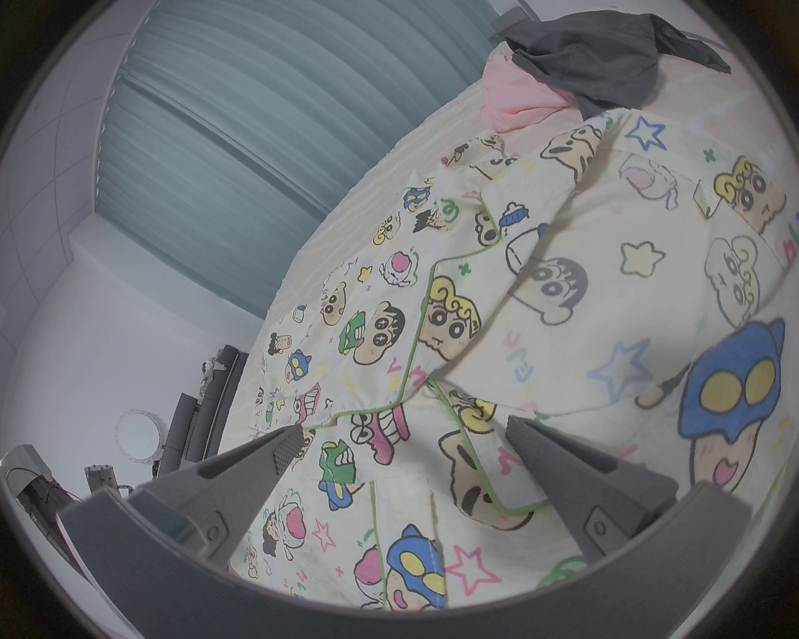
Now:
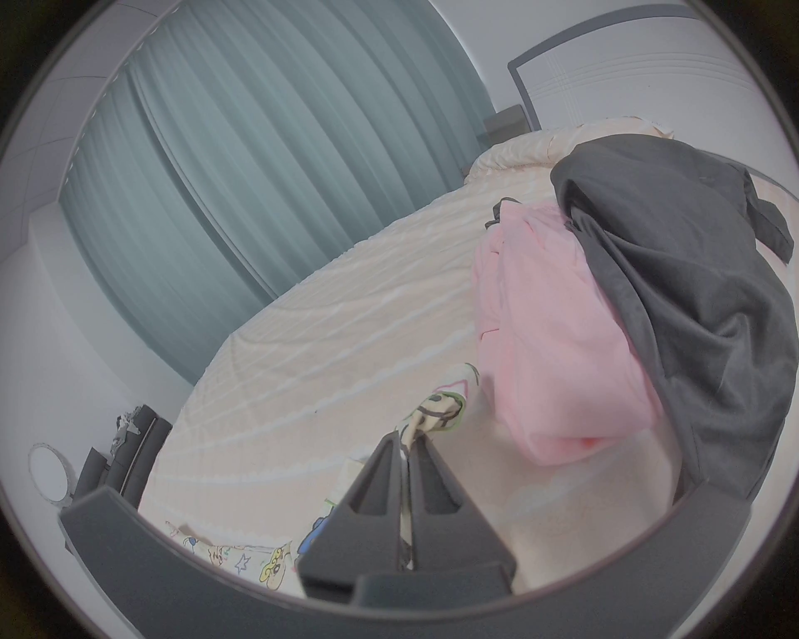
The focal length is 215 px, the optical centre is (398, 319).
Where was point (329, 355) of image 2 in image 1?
[397, 174]
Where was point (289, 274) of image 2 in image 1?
[335, 188]
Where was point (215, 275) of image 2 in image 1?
[271, 208]
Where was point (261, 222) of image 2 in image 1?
[303, 149]
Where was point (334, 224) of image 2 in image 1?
[369, 134]
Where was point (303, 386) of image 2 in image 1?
[382, 193]
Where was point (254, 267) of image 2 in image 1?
[305, 191]
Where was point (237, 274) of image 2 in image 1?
[291, 201]
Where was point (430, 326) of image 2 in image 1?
[458, 128]
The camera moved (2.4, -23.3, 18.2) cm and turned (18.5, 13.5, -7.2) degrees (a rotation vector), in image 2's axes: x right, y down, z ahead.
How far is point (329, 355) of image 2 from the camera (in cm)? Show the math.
In image 1: (397, 174)
Lens distortion: too large to triangulate
Depth by eye ≈ 31.9 cm
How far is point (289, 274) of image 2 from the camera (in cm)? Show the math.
In image 1: (335, 188)
Lens distortion: too large to triangulate
Depth by eye ≈ 121.6 cm
